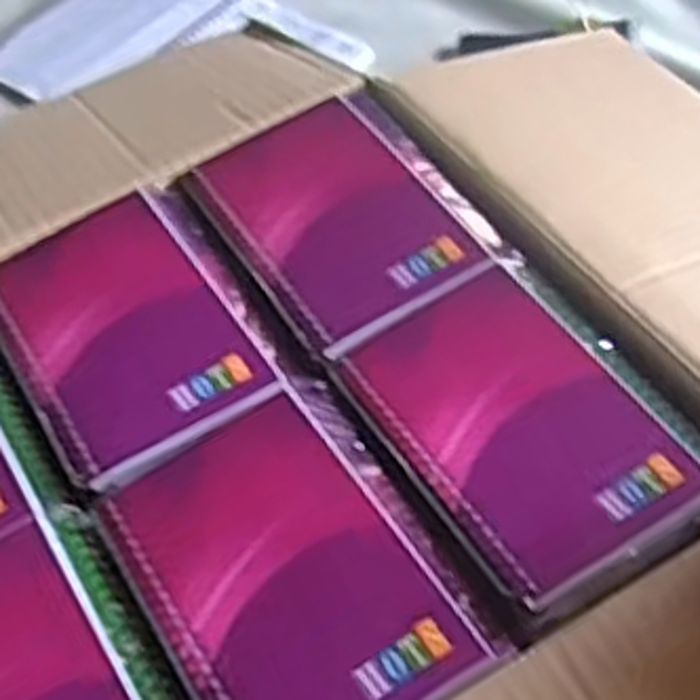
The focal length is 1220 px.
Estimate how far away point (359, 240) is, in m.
0.504
